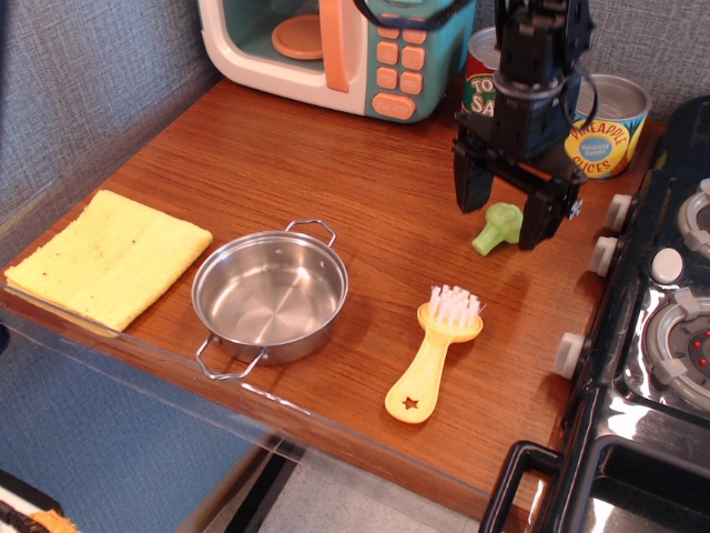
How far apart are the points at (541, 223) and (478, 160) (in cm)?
6.6
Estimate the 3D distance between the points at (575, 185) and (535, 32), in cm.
9.3
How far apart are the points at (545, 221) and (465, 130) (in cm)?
8.6
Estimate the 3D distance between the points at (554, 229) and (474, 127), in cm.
8.6
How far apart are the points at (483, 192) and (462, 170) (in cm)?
3.0
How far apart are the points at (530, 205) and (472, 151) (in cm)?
5.9
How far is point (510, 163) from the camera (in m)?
0.441
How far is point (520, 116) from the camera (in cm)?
39.7
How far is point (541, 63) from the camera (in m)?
0.372
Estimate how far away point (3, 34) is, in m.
0.131
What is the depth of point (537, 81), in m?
0.380
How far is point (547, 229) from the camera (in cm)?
44.6
